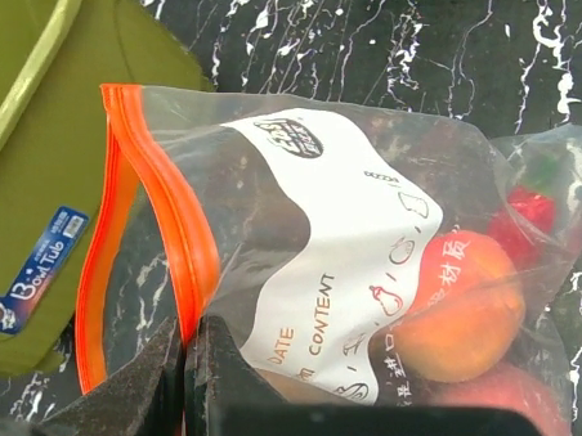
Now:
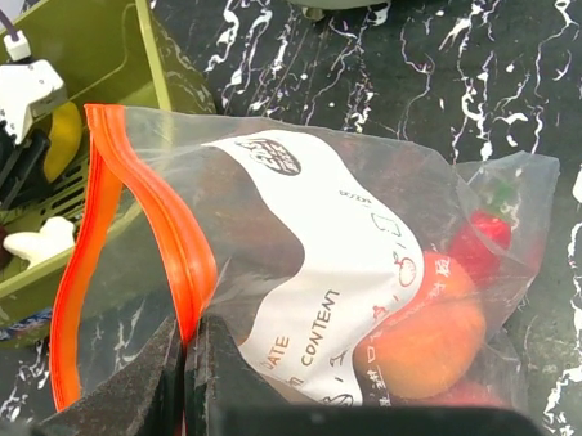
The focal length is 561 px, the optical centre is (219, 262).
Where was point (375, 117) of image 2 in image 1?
[424, 53]
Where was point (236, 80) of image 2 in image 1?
[261, 22]
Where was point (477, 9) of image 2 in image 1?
out of view
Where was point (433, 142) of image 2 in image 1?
[496, 79]
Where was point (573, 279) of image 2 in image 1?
out of view
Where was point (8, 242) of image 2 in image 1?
hidden
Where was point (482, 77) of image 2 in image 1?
out of view
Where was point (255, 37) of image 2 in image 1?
out of view
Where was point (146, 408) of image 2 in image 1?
on the gripper
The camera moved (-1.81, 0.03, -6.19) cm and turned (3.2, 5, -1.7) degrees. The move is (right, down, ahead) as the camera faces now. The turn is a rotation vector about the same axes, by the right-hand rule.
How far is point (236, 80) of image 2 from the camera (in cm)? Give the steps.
In image 1: (261, 22)
Lens distortion: small
Corrected for the turn = (261, 22) rotated by (-3.2, -5, 1.7) degrees = (218, 60)
Disparity in y = 60 - 80 = -20 px
Pixels from centre = 60 - 262 = -202 px
Depth = (focal length × move down - pixels from centre × move ahead) / disparity = (561 × 0.03 - (-202) × (-6.19)) / (-20) = (16.83 - 1250.38) / (-20) = -1233.55 / (-20) = 61.7 cm
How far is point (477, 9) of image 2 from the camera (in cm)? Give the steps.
In image 1: out of view, so can't triangulate
Depth ≈ 49.4 cm
